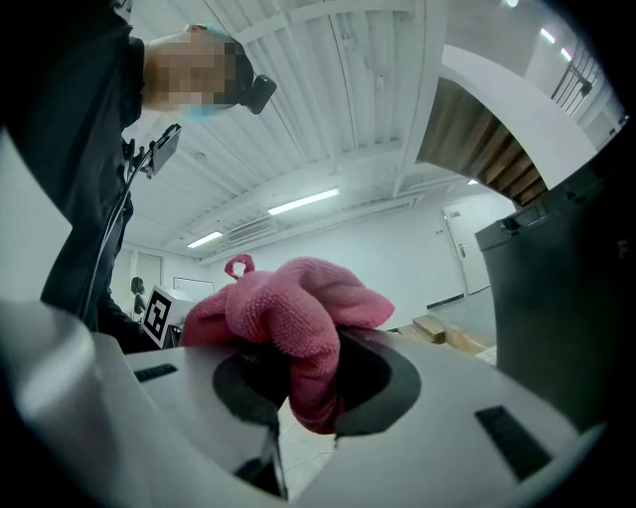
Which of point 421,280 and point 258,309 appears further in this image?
point 421,280

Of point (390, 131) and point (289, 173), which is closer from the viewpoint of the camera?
point (390, 131)

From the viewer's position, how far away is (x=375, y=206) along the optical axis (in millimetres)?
2911

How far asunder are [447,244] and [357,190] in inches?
91.28

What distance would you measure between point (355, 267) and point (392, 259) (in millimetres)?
802

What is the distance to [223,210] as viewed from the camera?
7.999ft

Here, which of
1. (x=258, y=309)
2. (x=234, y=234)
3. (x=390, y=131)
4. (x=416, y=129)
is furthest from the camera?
(x=234, y=234)

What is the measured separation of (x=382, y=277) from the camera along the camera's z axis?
2937mm

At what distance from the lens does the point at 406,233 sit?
9.701 ft

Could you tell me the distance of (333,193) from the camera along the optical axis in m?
2.226

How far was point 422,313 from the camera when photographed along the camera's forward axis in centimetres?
253.7

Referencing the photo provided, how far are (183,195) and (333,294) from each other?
2989 mm

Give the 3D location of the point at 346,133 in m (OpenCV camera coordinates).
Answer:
(0.389, -1.480, 1.594)

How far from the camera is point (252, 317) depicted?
0.066 metres

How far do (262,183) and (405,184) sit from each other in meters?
2.564

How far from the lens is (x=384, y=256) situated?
3.013 meters

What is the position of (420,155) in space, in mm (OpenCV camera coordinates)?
(1603, -1448, 1775)

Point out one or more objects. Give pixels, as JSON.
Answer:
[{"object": "fridge", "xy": [566, 289]}, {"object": "cloth", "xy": [289, 309]}]
